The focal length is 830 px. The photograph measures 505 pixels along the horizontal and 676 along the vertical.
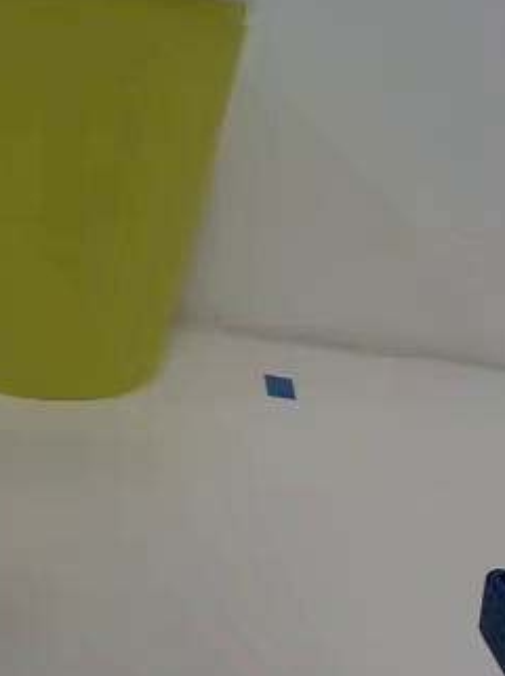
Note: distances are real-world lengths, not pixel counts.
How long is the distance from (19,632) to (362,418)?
294 mm

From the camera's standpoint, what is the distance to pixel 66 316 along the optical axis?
1.461 ft

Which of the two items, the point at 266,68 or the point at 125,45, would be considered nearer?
the point at 125,45

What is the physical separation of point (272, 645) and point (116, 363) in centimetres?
21.8

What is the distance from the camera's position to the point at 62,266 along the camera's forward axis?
43.3 centimetres

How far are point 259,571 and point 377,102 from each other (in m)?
0.371

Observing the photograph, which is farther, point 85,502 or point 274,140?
point 274,140

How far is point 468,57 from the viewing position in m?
0.587

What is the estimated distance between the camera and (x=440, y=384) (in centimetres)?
61.9

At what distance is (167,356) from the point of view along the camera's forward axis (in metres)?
0.563

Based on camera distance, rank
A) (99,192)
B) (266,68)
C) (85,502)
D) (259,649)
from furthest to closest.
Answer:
(266,68) → (99,192) → (85,502) → (259,649)

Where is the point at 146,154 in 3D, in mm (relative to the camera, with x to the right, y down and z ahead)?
(-56, -95, 428)

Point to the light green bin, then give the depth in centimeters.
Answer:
(66,173), 41.3 centimeters

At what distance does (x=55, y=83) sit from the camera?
1.287ft

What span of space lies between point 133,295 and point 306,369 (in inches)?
6.83

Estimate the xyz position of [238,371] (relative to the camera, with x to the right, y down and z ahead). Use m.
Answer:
(-0.010, 0.023, 0.563)

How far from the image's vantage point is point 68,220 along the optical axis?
1.390 ft

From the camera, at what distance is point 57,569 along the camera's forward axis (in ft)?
1.040
